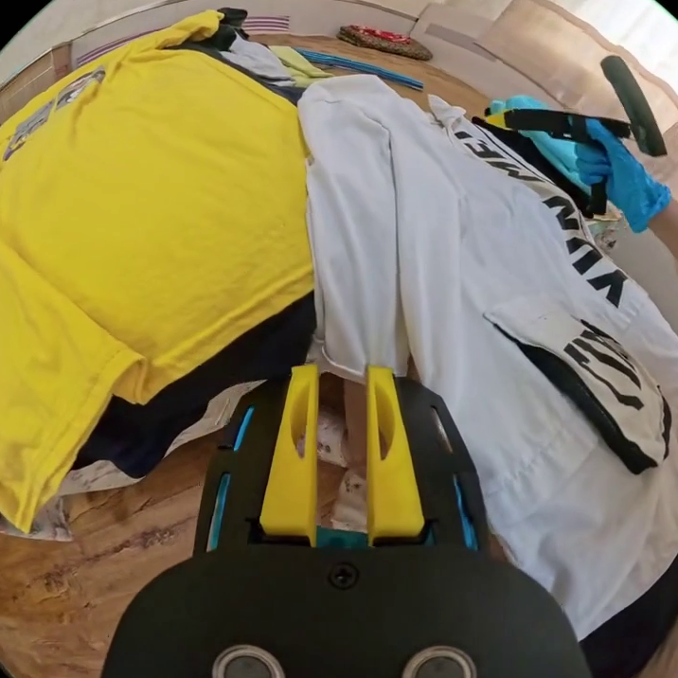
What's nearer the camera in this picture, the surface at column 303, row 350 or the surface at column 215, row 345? The surface at column 215, row 345
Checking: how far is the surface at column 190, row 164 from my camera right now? 141 mm
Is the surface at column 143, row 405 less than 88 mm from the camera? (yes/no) No
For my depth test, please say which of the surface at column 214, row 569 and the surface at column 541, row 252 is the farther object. The surface at column 541, row 252
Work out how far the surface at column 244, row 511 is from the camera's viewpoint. 59 mm
